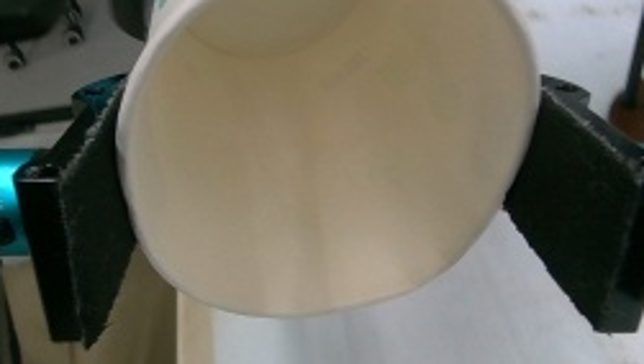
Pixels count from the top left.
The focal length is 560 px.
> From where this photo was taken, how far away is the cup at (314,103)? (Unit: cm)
14.4cm
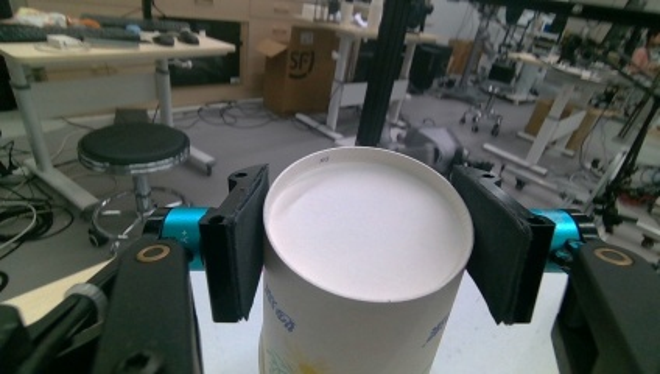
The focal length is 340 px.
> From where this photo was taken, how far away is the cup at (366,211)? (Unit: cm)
8.9cm
